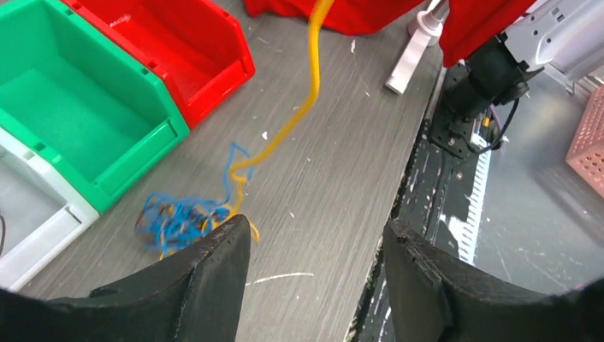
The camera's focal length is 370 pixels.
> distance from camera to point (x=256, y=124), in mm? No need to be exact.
About 470 millimeters
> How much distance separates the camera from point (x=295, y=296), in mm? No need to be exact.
About 399 millimeters
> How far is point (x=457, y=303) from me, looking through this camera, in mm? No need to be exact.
About 66 millimeters
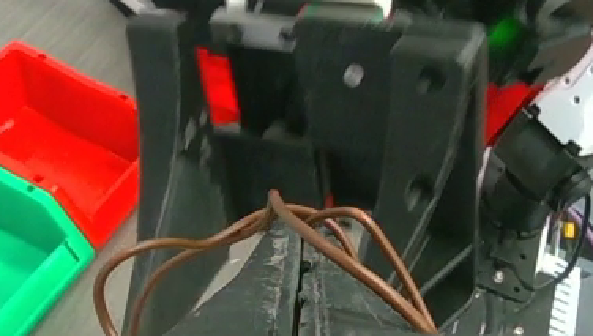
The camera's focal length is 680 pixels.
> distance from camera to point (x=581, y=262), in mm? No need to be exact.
About 689 millimeters
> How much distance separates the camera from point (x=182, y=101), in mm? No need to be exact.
About 230 millimeters
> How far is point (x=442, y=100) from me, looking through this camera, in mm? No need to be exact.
About 187 millimeters
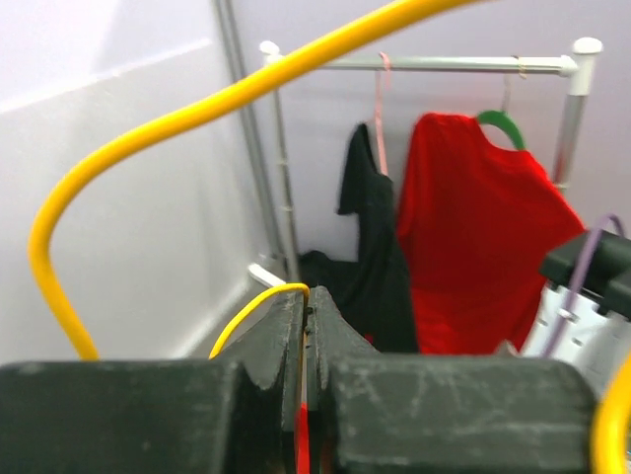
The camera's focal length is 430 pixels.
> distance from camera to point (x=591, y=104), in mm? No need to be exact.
About 698 millimeters
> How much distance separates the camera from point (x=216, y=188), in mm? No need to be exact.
About 978 millimeters
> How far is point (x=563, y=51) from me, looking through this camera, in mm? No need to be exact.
About 675 millimeters
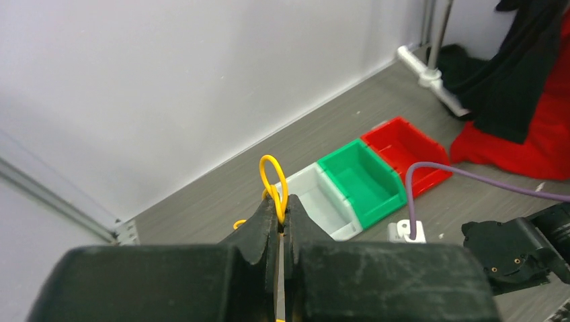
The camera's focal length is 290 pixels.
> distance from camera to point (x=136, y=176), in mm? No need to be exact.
About 759 millimeters
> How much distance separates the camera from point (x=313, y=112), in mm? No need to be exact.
About 911 millimeters
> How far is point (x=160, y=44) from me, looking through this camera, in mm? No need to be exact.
About 611 millimeters
